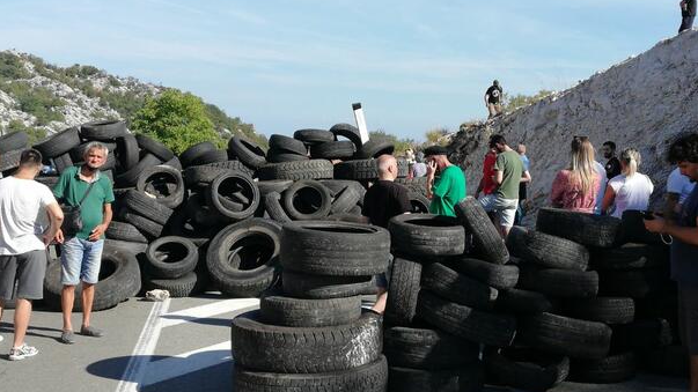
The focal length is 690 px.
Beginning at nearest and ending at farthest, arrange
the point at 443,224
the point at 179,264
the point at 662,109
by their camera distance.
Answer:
the point at 443,224 → the point at 179,264 → the point at 662,109

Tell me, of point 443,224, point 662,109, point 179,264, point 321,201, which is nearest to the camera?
point 443,224

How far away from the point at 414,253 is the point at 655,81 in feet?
58.0

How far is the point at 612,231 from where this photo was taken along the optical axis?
6.26 m

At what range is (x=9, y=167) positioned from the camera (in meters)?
11.2

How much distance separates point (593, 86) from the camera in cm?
2338

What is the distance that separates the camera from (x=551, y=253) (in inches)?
241

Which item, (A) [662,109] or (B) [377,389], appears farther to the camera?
(A) [662,109]

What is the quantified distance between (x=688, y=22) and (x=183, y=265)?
17674 millimetres

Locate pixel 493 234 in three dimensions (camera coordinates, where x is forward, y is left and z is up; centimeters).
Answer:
(618, -131, -34)

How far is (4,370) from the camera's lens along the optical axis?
6.73 m

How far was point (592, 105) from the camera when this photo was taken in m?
23.1

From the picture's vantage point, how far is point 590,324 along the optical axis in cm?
599

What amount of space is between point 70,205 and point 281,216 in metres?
4.56

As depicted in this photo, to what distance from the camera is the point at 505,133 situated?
2679 centimetres

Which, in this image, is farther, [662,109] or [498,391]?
[662,109]

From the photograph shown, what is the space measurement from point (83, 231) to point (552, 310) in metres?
5.11

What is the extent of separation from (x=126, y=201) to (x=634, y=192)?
25.5ft

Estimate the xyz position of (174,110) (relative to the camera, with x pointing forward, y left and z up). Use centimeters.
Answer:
(6174, 1522, 751)

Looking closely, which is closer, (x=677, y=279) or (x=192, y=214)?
(x=677, y=279)

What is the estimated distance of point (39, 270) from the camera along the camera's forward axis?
7.14 metres

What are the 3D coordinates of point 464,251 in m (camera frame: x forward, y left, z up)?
(6.31, -1.06, -0.51)

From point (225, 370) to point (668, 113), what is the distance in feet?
56.6
